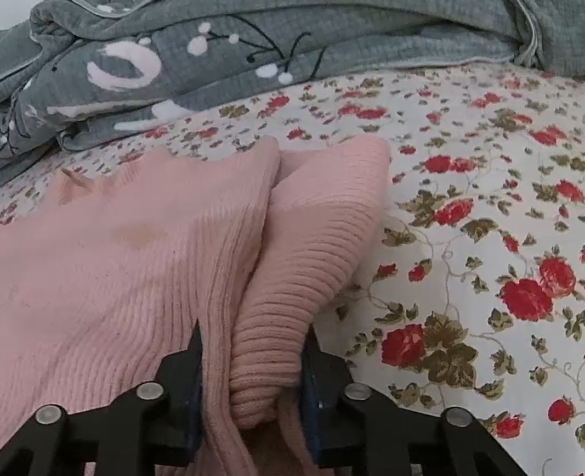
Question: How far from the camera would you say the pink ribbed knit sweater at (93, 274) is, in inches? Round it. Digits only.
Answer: 6

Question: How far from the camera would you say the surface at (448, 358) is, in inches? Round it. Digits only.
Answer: 4

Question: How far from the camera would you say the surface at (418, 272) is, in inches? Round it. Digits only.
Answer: 5

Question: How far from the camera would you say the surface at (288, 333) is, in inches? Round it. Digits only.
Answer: 4

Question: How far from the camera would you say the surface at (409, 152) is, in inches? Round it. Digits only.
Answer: 8

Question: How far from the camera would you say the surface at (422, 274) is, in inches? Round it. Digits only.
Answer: 5

